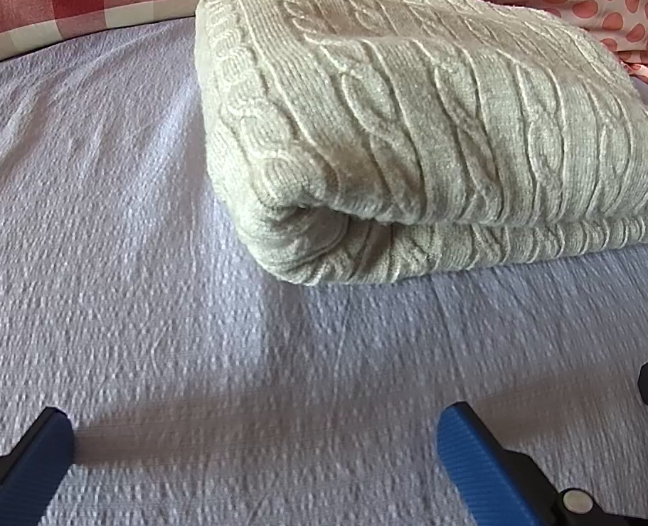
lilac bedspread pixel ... (47, 255)
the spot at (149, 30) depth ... 23.6 centimeters
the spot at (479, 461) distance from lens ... 8.8 centimeters
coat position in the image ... not in the image
